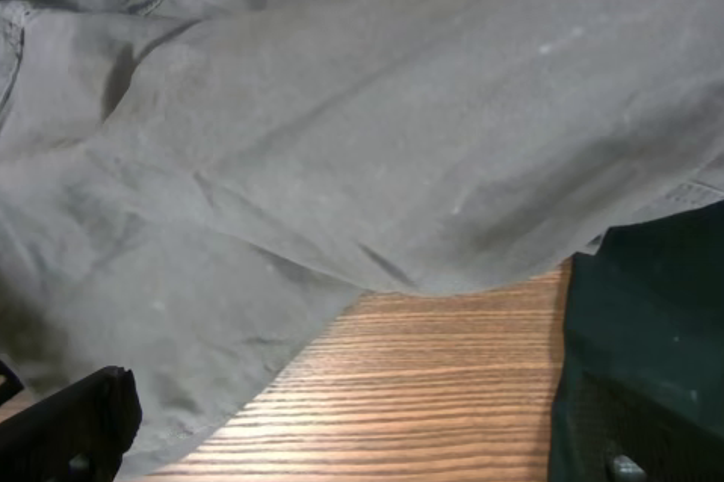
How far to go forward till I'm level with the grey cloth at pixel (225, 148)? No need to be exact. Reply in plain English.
Around 159 mm to go.
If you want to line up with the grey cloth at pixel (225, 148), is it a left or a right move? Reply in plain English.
Left.
